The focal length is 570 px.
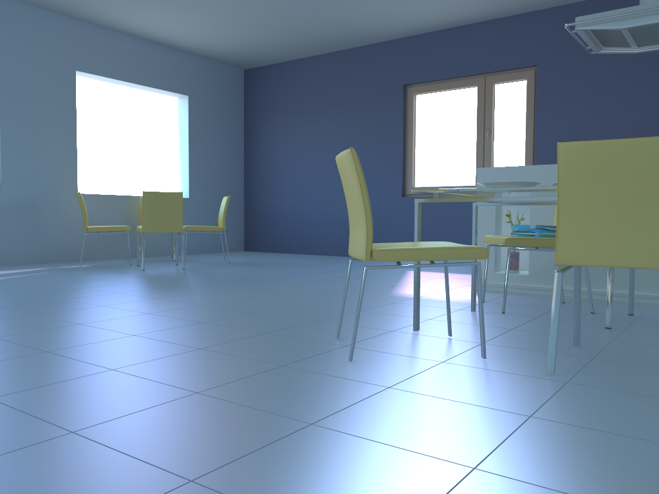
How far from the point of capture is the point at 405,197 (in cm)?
654

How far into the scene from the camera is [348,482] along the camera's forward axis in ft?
3.34

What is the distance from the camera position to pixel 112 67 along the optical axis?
6234mm

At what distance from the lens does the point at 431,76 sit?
6221 millimetres

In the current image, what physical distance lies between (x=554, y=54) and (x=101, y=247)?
5037 mm

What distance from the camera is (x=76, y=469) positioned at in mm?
1063

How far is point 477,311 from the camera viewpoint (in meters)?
2.93

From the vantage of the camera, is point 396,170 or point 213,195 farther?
point 213,195

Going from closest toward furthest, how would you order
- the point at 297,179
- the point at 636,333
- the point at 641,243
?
1. the point at 641,243
2. the point at 636,333
3. the point at 297,179

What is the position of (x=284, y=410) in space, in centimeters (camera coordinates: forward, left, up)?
(140, 11, -40)

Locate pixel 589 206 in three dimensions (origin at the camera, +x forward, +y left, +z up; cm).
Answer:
(167, -76, 12)

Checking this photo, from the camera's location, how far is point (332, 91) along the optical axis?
7.00 m

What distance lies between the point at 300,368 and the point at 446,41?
5206 mm

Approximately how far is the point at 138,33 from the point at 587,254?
19.5 feet

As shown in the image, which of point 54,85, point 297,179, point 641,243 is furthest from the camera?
point 297,179

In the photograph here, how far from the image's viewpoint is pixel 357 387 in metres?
1.59

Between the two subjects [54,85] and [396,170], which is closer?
[54,85]

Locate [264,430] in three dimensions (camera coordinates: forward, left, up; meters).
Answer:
(1.27, 0.14, -0.41)

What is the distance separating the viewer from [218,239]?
7580mm

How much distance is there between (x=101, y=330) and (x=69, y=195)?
4.02 meters

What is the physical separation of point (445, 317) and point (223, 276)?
2275 mm

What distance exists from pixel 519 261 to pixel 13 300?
3.01 metres

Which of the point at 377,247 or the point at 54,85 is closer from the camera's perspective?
the point at 377,247
